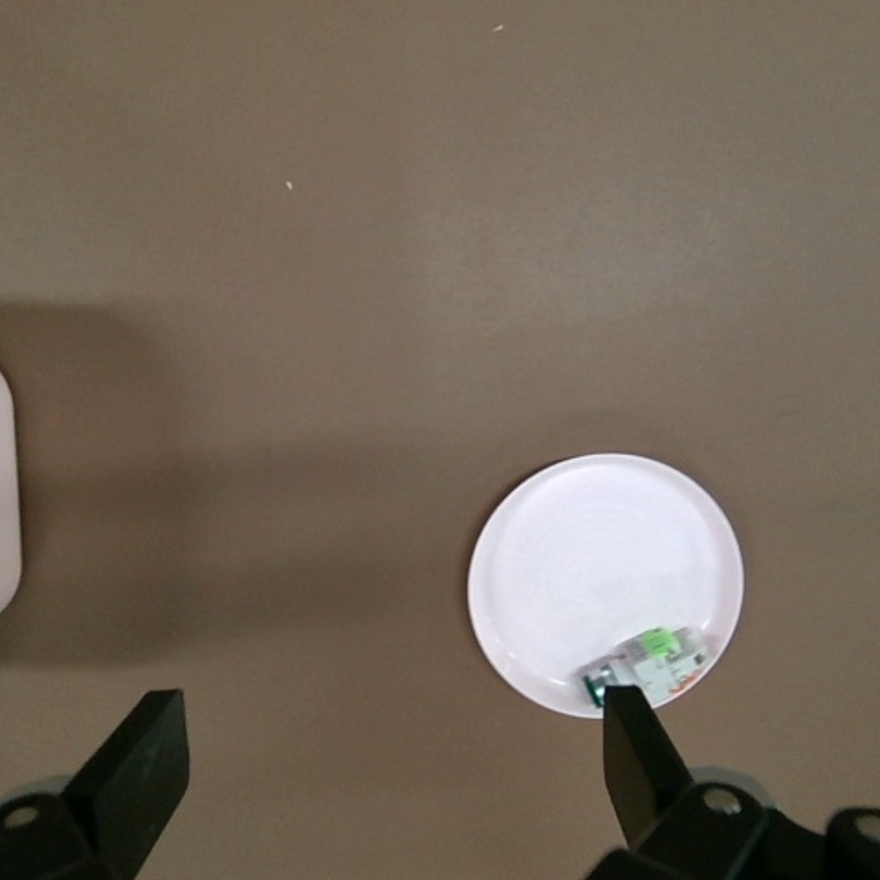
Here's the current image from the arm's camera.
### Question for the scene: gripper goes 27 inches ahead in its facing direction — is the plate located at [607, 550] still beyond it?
no

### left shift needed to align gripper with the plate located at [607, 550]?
no

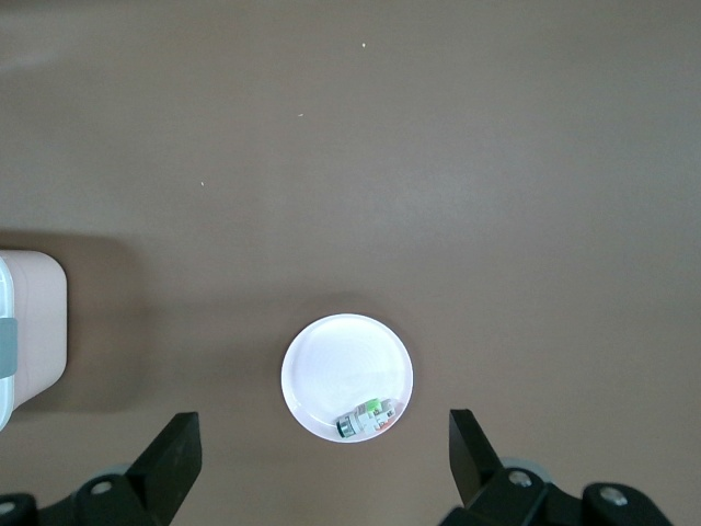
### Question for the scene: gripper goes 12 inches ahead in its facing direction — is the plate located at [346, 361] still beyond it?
yes

